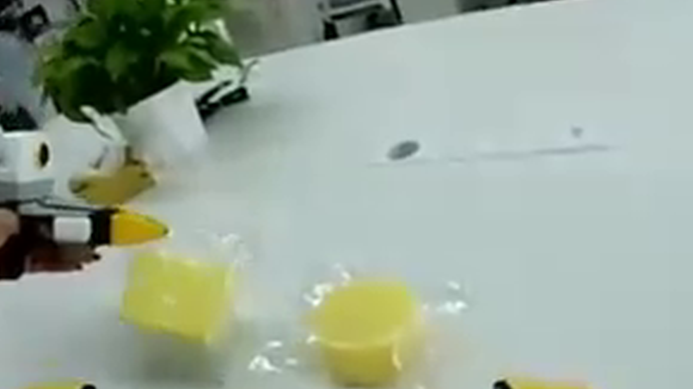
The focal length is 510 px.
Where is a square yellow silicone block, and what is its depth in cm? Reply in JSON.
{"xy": [178, 294], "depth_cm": 40.7}
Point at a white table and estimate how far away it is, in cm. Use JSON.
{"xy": [675, 225], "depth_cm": 32.4}
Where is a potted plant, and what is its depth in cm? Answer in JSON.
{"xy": [137, 46], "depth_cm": 76.9}
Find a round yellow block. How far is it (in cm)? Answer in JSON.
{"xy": [364, 328], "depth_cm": 33.1}
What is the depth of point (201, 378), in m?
0.393
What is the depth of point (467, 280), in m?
0.382
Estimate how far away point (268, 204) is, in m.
0.616
